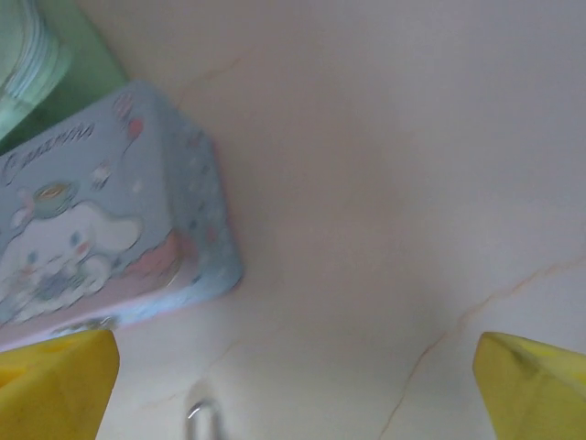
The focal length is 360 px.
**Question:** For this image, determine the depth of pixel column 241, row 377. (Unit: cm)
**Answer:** 23

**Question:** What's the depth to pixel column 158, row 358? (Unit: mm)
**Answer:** 254

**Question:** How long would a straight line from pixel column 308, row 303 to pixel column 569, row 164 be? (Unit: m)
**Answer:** 0.17

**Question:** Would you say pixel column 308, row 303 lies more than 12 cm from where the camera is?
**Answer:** yep

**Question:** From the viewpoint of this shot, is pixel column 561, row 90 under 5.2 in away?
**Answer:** nope

